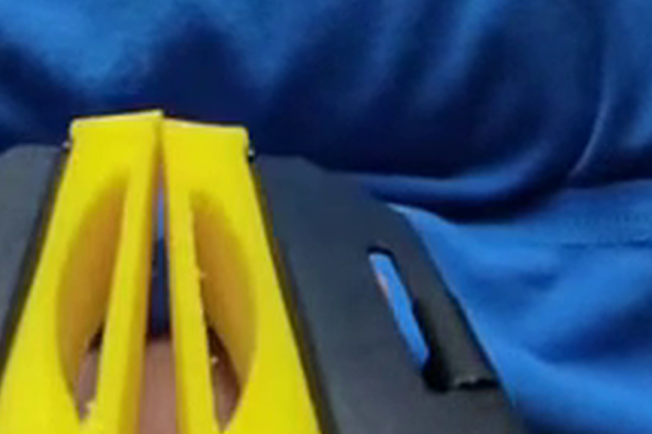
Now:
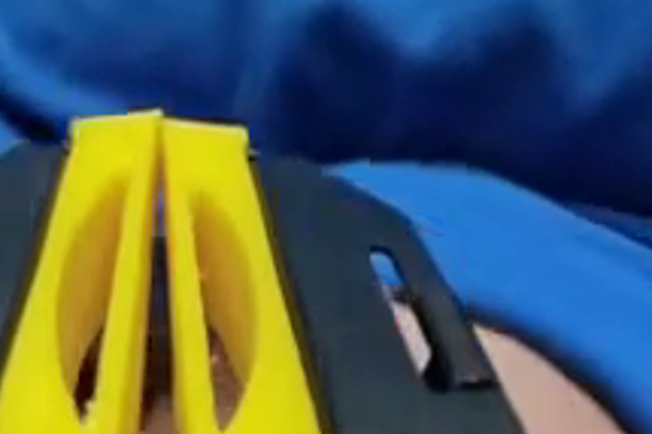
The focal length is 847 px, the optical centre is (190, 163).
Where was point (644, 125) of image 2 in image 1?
[328, 89]
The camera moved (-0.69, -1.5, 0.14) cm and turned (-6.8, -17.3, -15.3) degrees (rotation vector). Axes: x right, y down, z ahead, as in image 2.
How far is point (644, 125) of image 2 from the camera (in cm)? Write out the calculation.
Same point in image 1: (328, 89)
Lens distortion: too large to triangulate
Depth ≈ 18.4 cm
